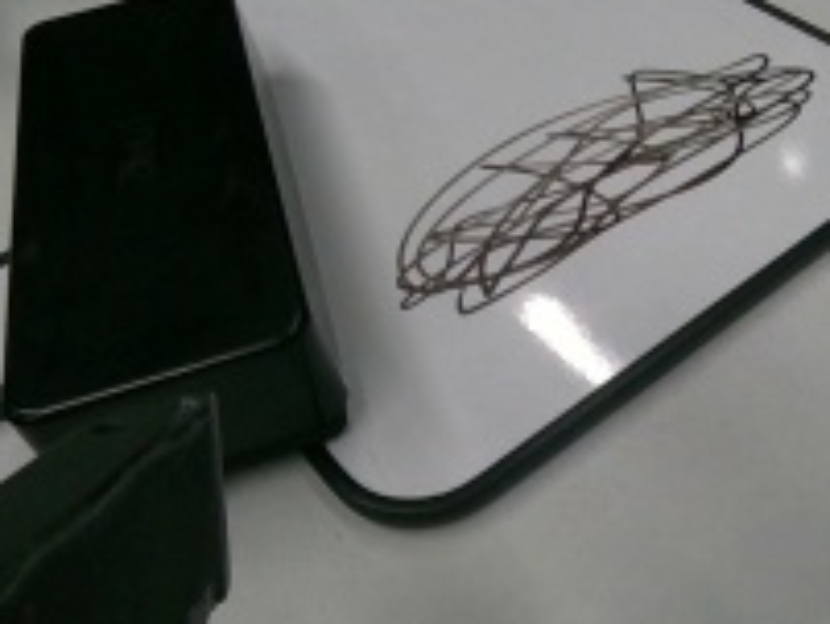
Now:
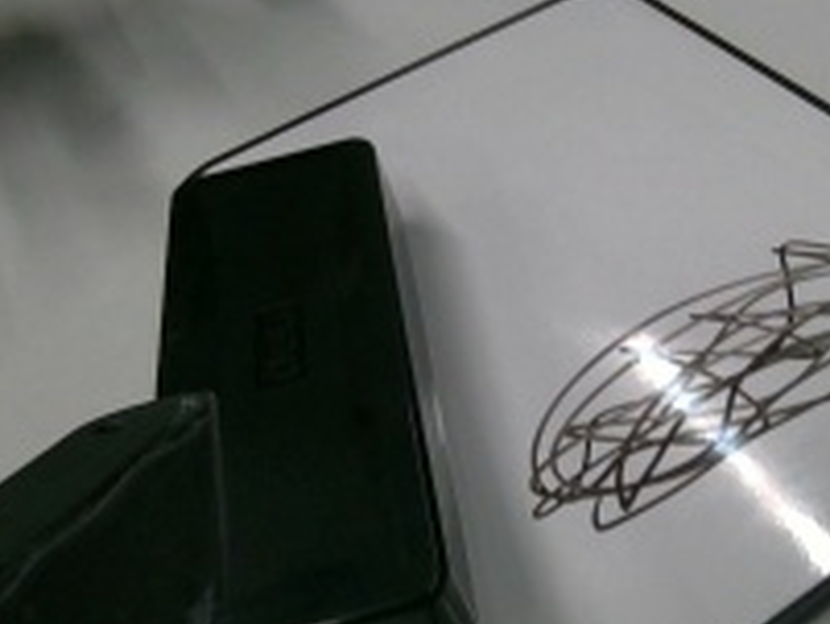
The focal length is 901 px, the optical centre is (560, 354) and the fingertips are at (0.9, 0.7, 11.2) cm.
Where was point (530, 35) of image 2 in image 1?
out of view
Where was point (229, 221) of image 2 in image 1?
[81, 56]
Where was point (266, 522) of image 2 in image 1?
[127, 292]
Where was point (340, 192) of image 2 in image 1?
[196, 23]
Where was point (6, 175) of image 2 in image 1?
out of view
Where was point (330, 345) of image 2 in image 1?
[189, 148]
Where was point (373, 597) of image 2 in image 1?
[235, 340]
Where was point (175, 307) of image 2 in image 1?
[29, 135]
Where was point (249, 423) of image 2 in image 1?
[106, 216]
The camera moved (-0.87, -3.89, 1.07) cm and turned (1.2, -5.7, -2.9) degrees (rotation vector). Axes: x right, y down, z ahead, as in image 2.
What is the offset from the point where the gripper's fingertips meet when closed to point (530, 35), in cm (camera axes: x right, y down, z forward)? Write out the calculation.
Match in image 1: out of view, so can't triangulate
Depth ≈ 28.9 cm
Right of the camera = (x - centre x) × depth / focal length = (530 - 560) × 28.9 / 901 = -1.0 cm
Down from the camera = (y - centre y) × depth / focal length = (35 - 354) × 28.9 / 901 = -10.2 cm
Offset = (right, down, depth) - fingertips = (-1.0, -10.2, 28.9) - (0.9, 0.7, 11.2) = (-1.9, -10.9, 17.7) cm
Between the fingers? no
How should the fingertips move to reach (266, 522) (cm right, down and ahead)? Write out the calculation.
Match in image 1: (127, 292)
Lens distortion: small
Corrected for the turn = (127, 292) rotated by (-1.2, 5.7, 2.9) degrees = (236, 294)
Shift in y = 294 - 522 = -228 px
Pixels from centre = 294 - 354 = -60 px
Depth = (focal length × move down - pixels from centre × move ahead) / shift = (901 × (-3.89) - (-60) × 1.07) / (-228) = (-3504.89 - (-64.2)) / (-228) = -3440.69 / (-228) = 15.1 cm
Right of the camera = (x - centre x) × depth / focal length = (266 - 560) × 15.1 / 901 = -4.9 cm
Down from the camera = (y - centre y) × depth / focal length = (522 - 354) × 15.1 / 901 = 2.8 cm
Offset = (right, down, depth) - fingertips = (-4.9, 2.8, 15.1) - (0.9, 0.7, 11.2) = (-5.8, 2.1, 3.9) cm
Between the fingers? no
